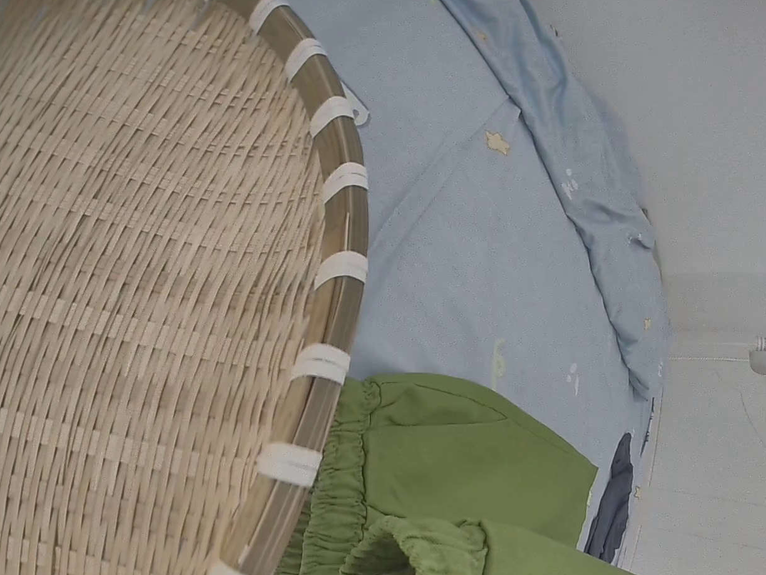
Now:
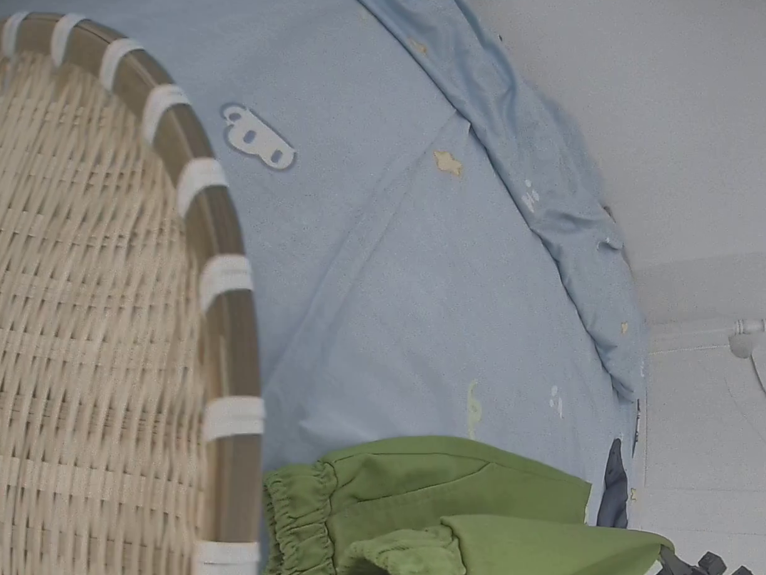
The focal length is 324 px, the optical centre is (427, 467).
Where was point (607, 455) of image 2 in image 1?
[617, 445]
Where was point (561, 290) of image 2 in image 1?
[589, 277]
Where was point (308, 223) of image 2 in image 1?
[376, 174]
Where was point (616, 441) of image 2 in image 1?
[626, 435]
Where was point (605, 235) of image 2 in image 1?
[637, 231]
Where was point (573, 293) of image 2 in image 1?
[601, 282]
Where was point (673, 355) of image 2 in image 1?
[692, 362]
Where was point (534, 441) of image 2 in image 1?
[549, 410]
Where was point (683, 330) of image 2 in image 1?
[704, 339]
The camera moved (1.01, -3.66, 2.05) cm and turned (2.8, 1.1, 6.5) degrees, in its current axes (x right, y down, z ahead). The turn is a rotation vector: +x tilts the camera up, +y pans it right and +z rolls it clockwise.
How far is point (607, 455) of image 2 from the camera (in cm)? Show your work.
Same point in image 1: (617, 445)
Lens distortion: too large to triangulate
Depth by eye ≈ 66.1 cm
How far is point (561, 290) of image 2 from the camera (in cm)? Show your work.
Same point in image 1: (589, 277)
Lens distortion: too large to triangulate
Depth by eye ≈ 45.1 cm
